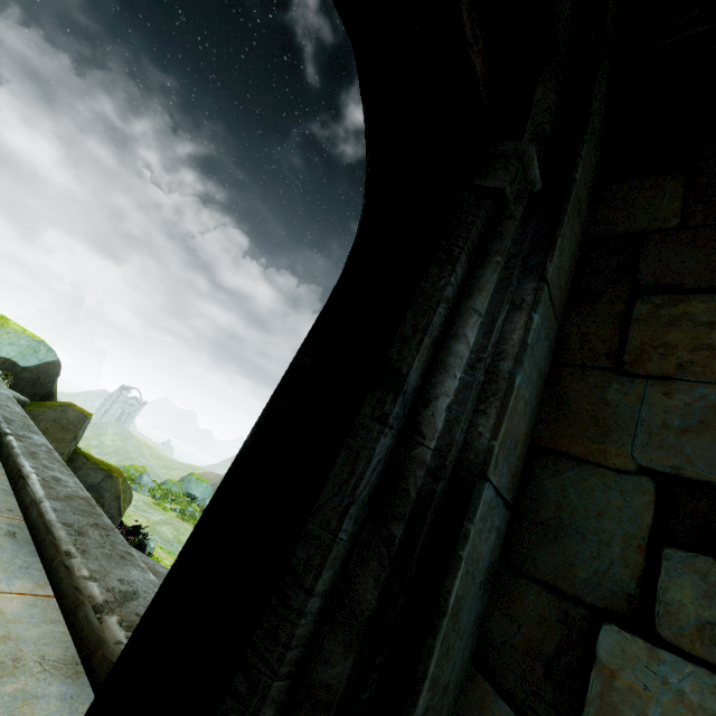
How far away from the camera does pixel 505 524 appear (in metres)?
1.20

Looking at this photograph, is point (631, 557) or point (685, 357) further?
point (685, 357)

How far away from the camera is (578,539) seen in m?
1.33

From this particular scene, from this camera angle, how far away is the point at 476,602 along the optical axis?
1056 mm

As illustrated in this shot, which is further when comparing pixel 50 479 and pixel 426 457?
pixel 50 479

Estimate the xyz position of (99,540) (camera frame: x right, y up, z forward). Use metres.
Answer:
(-2.20, -1.55, 3.04)

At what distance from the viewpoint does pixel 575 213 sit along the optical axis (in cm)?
154

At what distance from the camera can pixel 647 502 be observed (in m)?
1.29

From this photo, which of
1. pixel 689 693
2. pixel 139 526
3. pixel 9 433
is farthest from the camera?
pixel 139 526

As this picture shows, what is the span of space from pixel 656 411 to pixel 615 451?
0.23m

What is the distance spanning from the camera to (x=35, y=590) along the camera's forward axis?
243 centimetres

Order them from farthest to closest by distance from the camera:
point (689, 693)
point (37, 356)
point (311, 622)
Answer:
point (37, 356)
point (689, 693)
point (311, 622)

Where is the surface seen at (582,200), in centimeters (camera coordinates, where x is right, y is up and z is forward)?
(101, 71, 161)

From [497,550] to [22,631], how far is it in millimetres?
2665

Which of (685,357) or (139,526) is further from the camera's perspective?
(139,526)

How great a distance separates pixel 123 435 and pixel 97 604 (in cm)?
8206

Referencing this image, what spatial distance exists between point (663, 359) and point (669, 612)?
0.94 m

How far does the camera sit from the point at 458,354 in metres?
1.04

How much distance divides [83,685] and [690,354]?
3.33m

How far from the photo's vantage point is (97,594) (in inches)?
89.3

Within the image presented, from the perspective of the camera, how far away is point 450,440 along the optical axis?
1019 mm

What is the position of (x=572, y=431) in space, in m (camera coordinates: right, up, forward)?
(0.93, -0.32, 1.55)

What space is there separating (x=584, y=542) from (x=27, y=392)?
18.5 m
